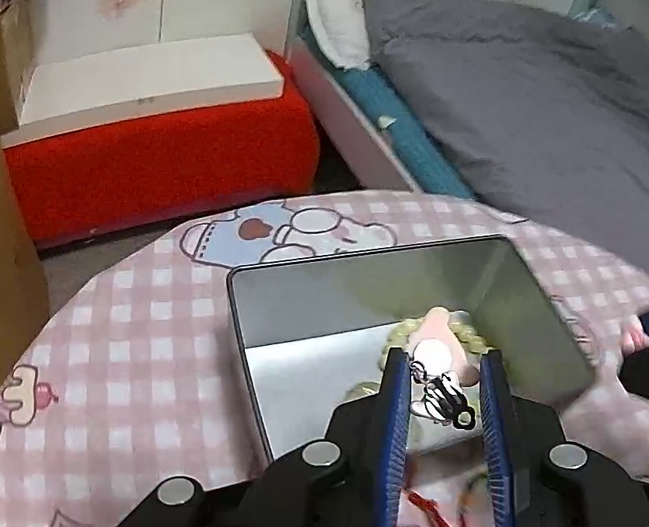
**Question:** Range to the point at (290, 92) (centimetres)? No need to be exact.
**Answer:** Roughly 113 centimetres from the viewpoint.

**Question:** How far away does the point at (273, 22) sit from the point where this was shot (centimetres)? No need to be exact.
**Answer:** The point at (273, 22) sits about 125 centimetres away.

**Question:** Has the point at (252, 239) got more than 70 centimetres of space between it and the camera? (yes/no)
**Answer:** no

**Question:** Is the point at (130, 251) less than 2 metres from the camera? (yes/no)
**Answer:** yes

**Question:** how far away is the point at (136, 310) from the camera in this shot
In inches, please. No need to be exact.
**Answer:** 10 inches.

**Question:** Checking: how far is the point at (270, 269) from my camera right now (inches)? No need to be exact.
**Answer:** The point at (270, 269) sits about 8 inches away.

